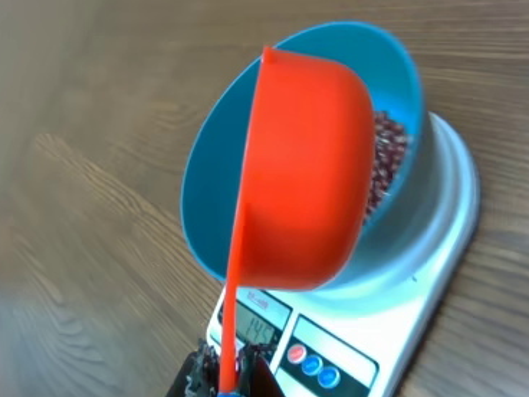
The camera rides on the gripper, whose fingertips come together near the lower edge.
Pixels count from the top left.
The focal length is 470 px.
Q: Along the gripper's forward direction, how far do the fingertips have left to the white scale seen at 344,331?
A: About 0.158 m.
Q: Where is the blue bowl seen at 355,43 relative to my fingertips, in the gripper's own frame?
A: 0.069 m right, 0.043 m up and 0.226 m forward.
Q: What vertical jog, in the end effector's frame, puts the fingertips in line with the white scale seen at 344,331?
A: 0.118 m down.
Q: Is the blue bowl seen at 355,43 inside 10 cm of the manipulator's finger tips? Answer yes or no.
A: No.
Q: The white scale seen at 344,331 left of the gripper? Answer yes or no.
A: No.
